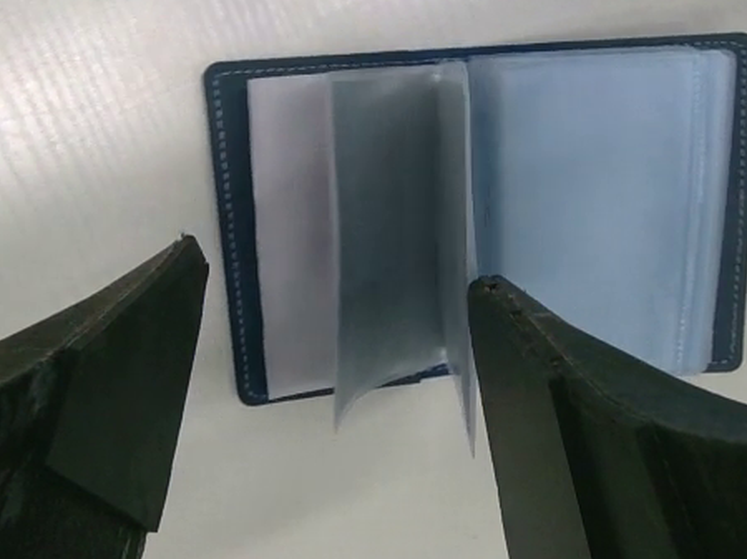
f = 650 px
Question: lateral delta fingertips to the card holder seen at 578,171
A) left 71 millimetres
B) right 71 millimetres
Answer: B) right 71 millimetres

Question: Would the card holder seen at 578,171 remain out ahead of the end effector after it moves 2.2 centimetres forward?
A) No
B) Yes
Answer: B) Yes

